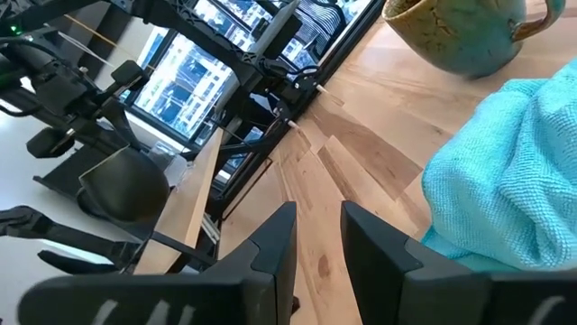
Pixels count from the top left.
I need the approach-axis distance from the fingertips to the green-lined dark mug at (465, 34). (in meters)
0.18m
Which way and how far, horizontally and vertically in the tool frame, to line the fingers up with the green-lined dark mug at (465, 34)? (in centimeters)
Right: 14cm, up: 7cm
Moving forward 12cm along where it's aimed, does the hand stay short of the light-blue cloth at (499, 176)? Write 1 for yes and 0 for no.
0
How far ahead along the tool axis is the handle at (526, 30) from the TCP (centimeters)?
17cm
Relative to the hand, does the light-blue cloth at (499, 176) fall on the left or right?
Right
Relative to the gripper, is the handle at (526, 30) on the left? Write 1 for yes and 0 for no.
0
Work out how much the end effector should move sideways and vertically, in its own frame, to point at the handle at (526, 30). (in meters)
Right: 0.18m, up: 0.07m
